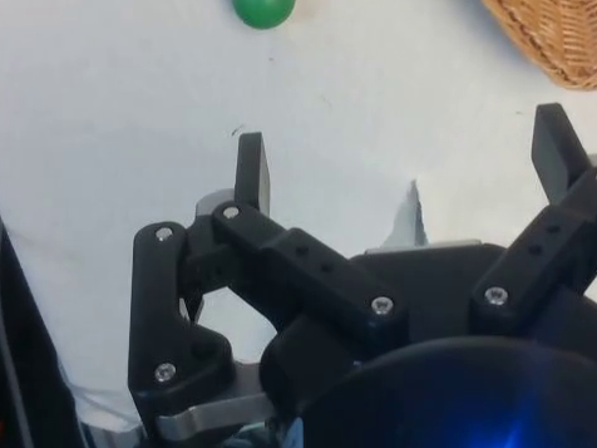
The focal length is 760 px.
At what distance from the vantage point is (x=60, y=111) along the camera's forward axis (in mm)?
626

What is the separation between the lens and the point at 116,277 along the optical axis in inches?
29.57

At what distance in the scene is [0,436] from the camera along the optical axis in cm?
115.3

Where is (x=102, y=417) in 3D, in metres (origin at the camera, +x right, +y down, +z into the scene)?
(-0.232, 0.228, 0.902)

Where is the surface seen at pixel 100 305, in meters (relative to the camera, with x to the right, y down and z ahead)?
(-0.201, 0.083, 0.778)

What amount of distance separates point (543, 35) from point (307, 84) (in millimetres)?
179

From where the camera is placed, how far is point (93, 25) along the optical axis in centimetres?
57.5

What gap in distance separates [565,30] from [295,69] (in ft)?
0.642

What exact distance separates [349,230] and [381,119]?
12.0cm

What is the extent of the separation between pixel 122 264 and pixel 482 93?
1.218 feet

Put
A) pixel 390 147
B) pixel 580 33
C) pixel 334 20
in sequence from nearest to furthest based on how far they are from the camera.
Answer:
pixel 580 33, pixel 334 20, pixel 390 147

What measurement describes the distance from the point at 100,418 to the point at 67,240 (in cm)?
28.4

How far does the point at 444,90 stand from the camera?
0.596 m

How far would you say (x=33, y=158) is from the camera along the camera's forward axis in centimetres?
65.9

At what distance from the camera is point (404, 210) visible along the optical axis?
67.4 cm

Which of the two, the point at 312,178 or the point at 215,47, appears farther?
the point at 312,178

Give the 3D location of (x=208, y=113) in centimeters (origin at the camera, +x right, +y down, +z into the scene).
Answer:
(-7.2, -8.9, 62.0)

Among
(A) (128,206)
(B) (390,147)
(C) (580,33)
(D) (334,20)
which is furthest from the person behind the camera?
(A) (128,206)

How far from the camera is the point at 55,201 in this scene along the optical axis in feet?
2.261

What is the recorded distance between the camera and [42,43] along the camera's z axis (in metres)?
0.587

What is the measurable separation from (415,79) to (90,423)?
582 millimetres

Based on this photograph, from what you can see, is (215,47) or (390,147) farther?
(390,147)

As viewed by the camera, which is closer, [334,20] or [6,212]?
[334,20]
